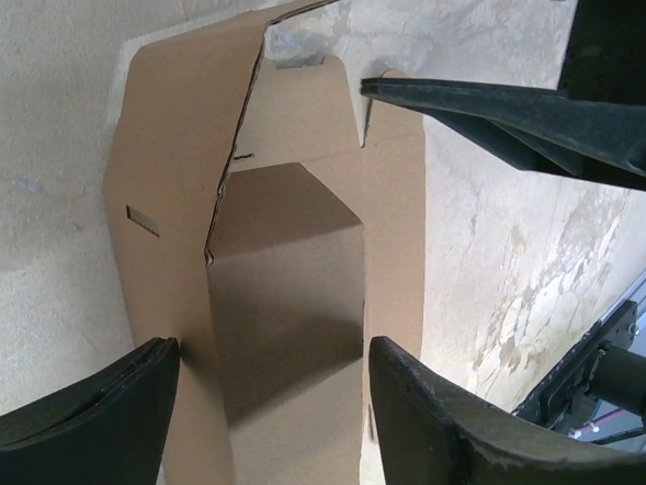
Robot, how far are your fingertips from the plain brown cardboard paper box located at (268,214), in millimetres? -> Approximately 42 millimetres.
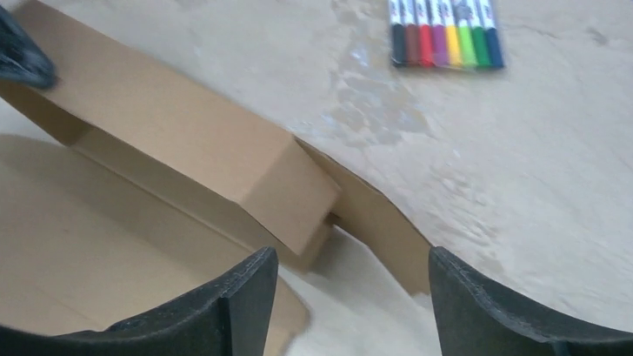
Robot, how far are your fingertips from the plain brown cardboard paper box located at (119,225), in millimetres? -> Approximately 203 millimetres.
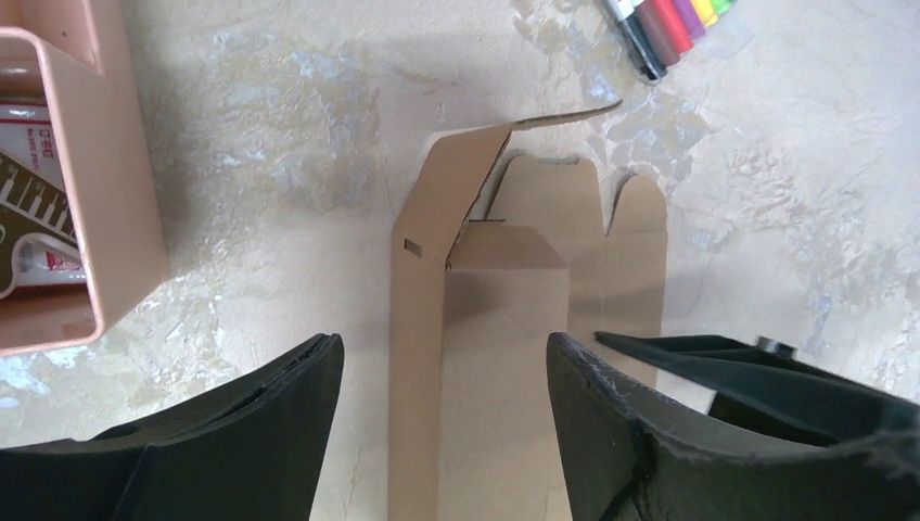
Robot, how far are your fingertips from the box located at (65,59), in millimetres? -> Approximately 136 millimetres.
